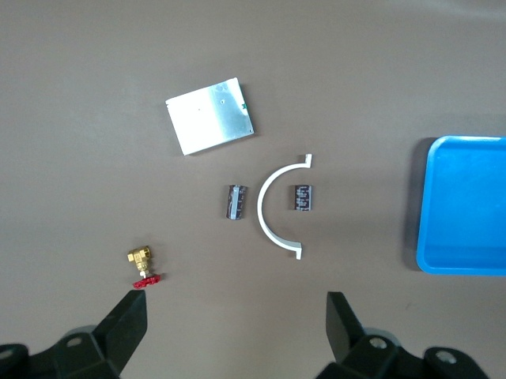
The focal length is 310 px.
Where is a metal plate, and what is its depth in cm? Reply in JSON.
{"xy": [209, 116], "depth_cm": 53.2}
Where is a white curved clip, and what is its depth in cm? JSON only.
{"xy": [290, 245], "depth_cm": 58.2}
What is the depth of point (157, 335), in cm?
62.5
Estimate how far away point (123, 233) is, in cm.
59.6
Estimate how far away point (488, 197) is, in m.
0.59
